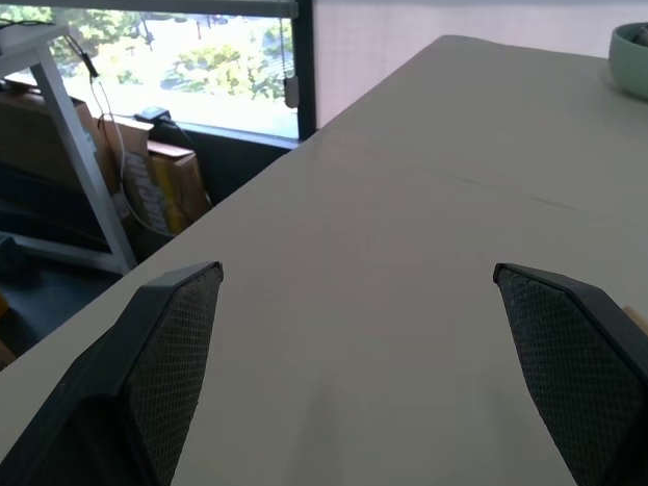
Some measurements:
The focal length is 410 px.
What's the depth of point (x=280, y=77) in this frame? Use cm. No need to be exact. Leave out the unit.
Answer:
111
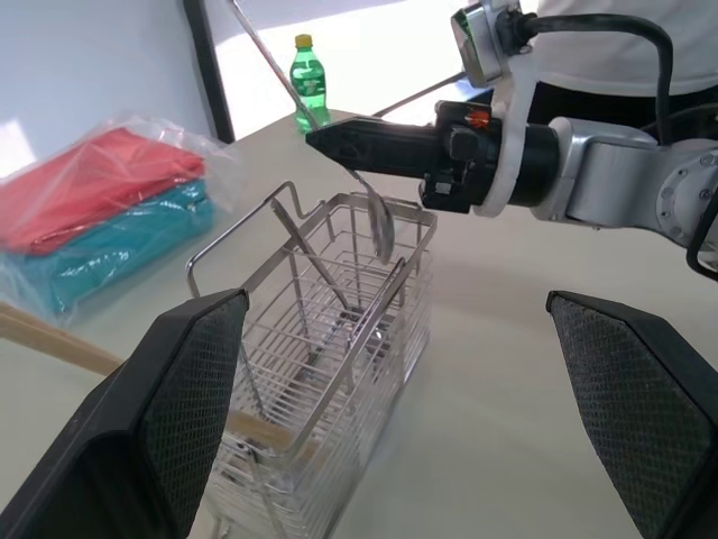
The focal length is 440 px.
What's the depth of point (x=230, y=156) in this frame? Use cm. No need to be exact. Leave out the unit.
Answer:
58
